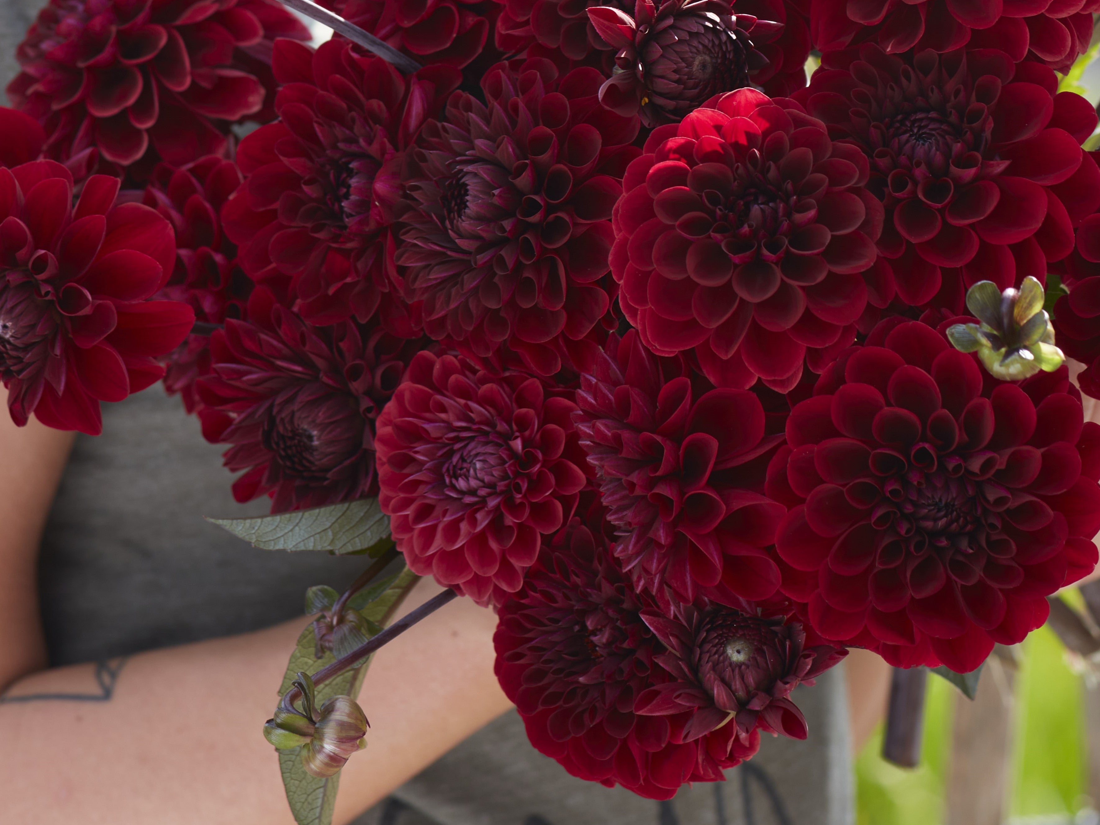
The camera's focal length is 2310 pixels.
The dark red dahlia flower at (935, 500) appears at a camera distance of 64.8 centimetres.
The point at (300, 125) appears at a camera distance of 71.4 centimetres.
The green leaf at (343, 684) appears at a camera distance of 74.2 centimetres.
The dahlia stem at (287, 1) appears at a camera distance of 71.5 centimetres.
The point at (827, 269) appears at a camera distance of 63.8 centimetres.
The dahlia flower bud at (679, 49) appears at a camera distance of 67.1 centimetres.
